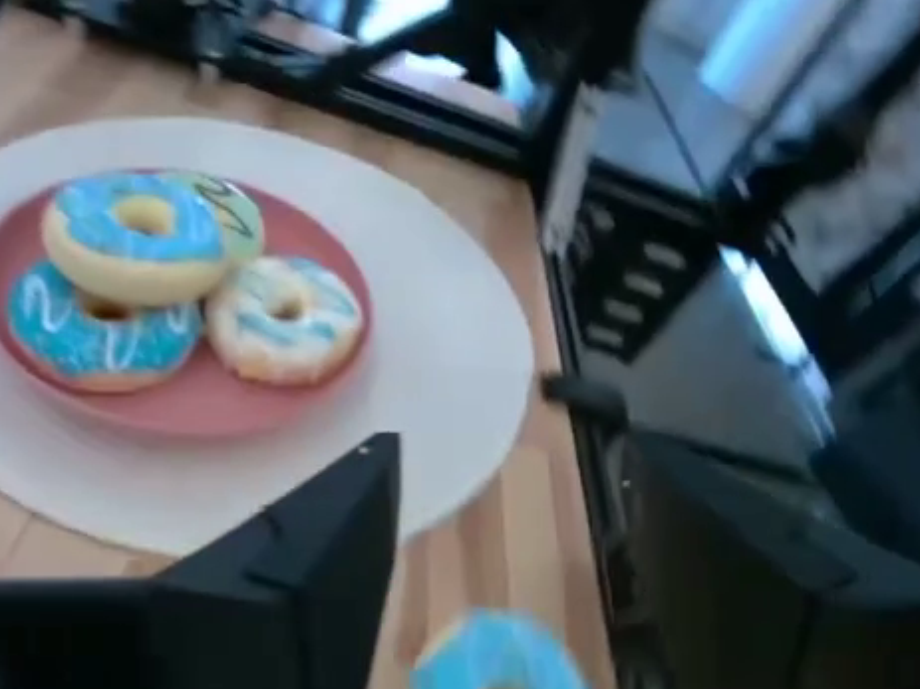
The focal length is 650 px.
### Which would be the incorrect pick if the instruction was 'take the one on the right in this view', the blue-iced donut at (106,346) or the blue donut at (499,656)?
the blue-iced donut

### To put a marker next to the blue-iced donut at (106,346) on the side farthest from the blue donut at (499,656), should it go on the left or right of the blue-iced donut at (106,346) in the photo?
left

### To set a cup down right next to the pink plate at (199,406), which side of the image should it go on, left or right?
left

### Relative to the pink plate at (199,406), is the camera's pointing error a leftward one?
no

